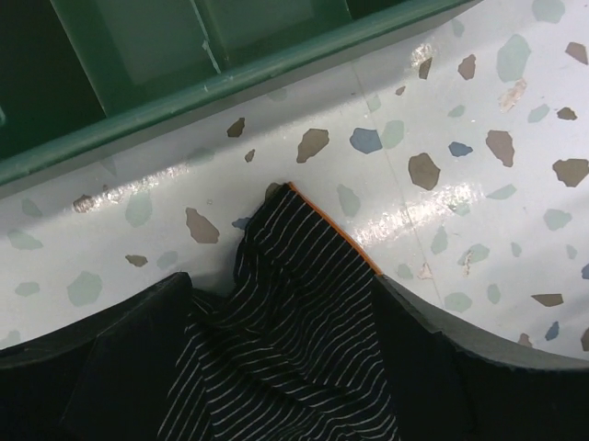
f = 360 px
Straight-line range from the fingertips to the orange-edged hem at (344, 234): 5 centimetres.
